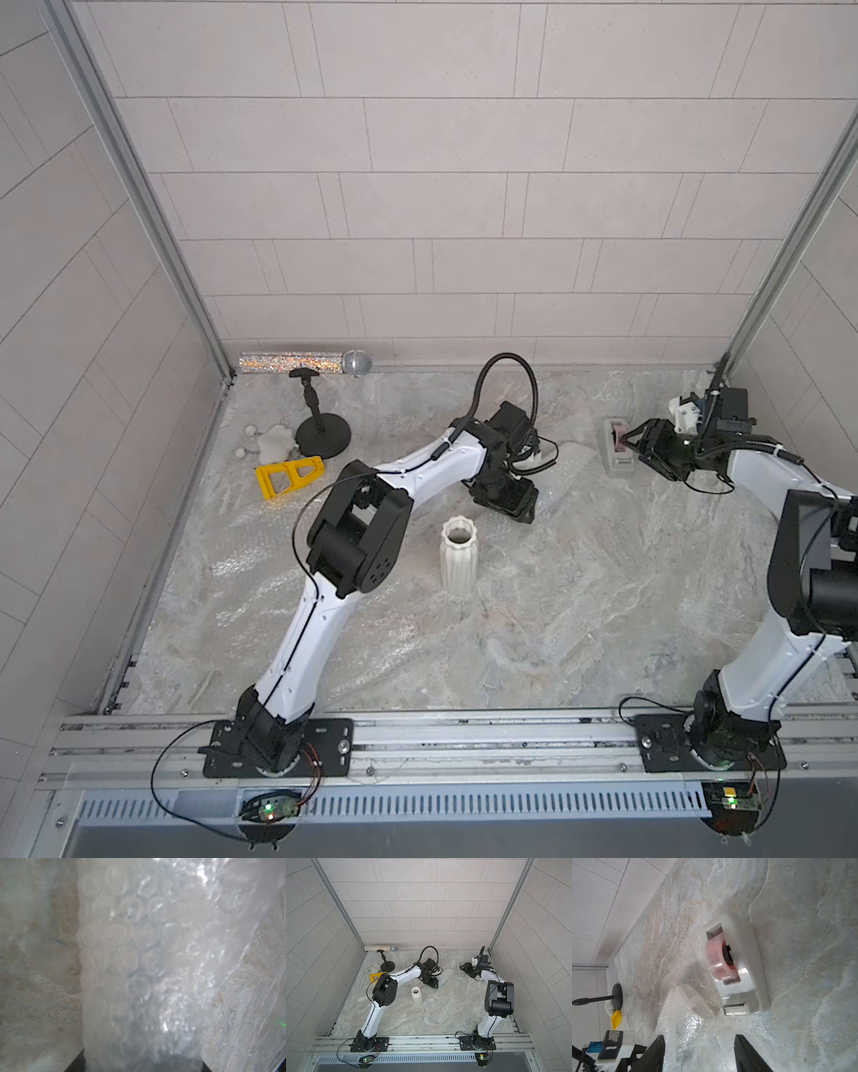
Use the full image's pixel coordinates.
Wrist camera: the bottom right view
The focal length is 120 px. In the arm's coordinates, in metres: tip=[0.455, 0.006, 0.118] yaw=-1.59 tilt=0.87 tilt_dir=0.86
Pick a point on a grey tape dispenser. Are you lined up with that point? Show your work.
Grey tape dispenser: at (741, 969)
Going straight down, the gripper lands at: (749, 1011)
Gap right in the image ~ 0.008 m, after correcting for the viewing angle (in raw pixels, the point is left of the landing spot)
Gap up in the image ~ 0.053 m
Image right, in the arm's axes = (cos(yaw), sin(yaw)) = (cos(-1.59), sin(-1.59)) = (-0.019, -1.000)
Image up, in the arm's axes = (-sin(yaw), cos(yaw)) = (1.000, -0.019)
Move = gap right * image right + gap up * image up = 0.008 * (-0.019, -1.000) + 0.053 * (1.000, -0.019) = (0.053, -0.009) m
Target = tip + move = (0.455, 0.006) + (0.053, -0.009) = (0.508, -0.003) m
Distance to move = sqrt(0.053**2 + (-0.009)**2) = 0.054 m
Lined up (within 0.02 m)? 0.054 >= 0.02, so no
